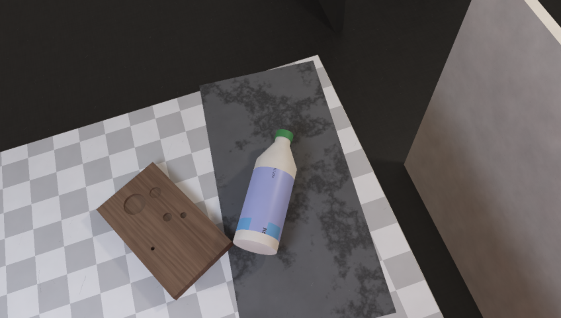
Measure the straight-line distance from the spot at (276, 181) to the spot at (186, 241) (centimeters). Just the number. 16.9
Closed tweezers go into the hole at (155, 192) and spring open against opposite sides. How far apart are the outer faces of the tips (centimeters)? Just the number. 2.0
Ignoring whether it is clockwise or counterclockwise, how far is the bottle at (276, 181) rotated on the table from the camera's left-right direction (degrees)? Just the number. 77
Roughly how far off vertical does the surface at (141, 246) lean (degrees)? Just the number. 90
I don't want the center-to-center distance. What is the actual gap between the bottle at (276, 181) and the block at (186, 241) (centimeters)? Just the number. 0.9
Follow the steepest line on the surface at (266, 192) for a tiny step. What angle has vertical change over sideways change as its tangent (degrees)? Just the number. 3
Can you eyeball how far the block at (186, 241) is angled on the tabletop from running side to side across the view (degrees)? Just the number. 45
